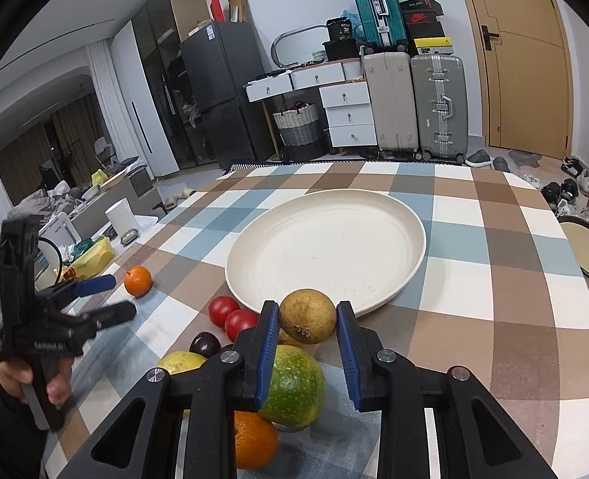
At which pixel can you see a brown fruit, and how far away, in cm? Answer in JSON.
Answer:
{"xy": [308, 315], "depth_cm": 10.6}

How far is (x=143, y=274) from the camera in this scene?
0.282 m

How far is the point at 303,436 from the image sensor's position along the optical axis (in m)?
0.120

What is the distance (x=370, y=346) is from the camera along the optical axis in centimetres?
8.2

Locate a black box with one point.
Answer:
(422, 19)

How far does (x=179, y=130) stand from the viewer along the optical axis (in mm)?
2471

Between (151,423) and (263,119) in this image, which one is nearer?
(151,423)

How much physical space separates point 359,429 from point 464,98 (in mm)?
1693

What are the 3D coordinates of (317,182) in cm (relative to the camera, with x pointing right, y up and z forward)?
(3.9, 9.8, 41.7)

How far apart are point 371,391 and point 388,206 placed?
0.778 feet

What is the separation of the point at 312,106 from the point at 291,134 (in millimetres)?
274

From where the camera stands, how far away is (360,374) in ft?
0.220

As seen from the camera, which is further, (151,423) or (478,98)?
(478,98)

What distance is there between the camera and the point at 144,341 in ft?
0.713

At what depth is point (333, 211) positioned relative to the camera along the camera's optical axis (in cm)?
30.8

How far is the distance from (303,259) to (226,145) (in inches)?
89.40

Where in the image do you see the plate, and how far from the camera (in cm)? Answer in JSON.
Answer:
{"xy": [412, 227], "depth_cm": 22.7}

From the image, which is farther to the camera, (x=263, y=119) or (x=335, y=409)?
(x=263, y=119)

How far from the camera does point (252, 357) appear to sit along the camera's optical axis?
0.076 meters

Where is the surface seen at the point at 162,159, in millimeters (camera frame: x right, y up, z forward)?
(-1772, 1078, 2889)
